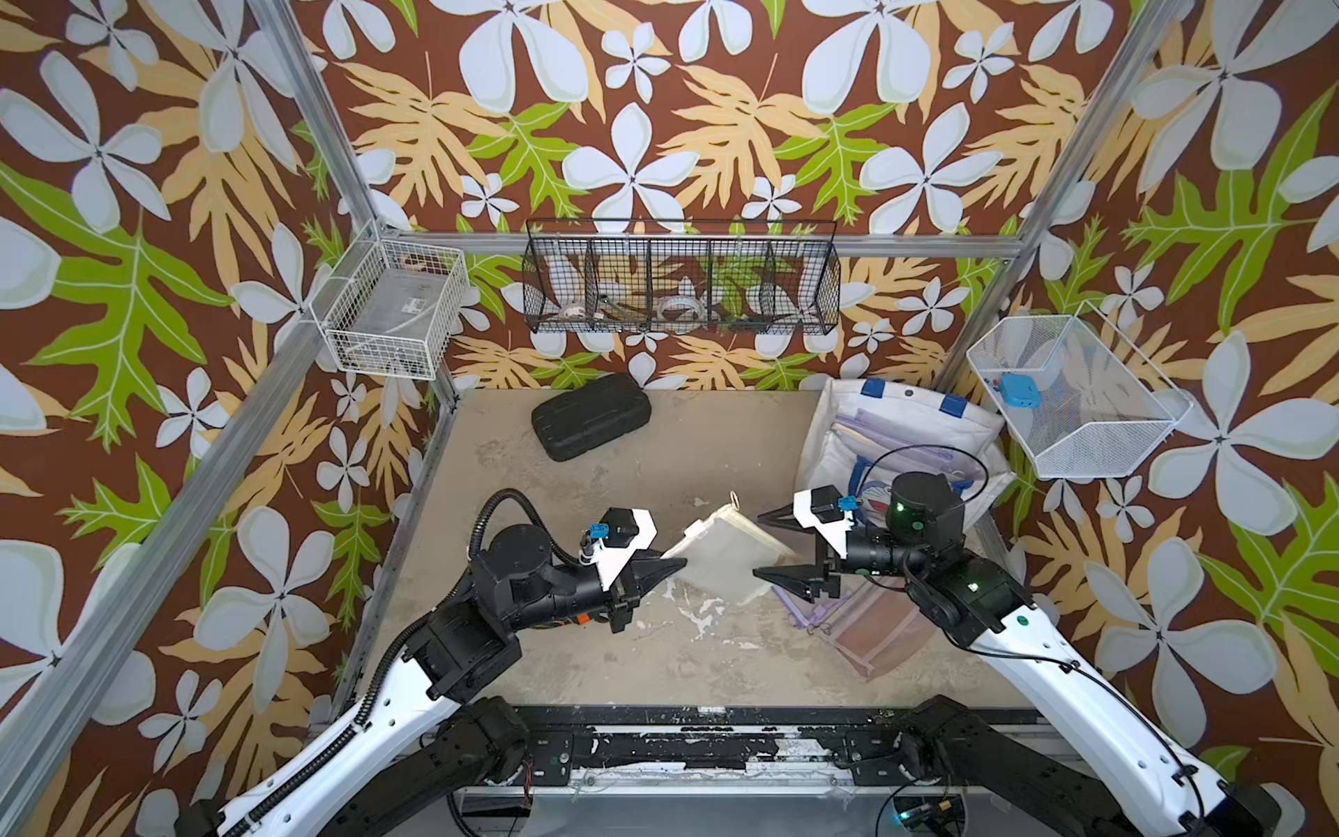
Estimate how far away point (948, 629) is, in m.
0.515
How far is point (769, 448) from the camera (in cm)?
113.2
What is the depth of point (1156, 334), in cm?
70.3
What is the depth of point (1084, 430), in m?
0.682
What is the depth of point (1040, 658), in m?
0.462
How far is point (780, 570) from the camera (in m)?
0.594
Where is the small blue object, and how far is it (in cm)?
(1017, 390), 87.3 cm
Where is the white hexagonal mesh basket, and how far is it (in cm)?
(1102, 411), 78.7 cm
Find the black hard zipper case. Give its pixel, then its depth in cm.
(618, 403), 114.3 cm
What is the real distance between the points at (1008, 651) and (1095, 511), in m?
0.492
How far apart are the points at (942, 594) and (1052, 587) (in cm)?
55.9
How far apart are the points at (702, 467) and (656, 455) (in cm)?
10.7
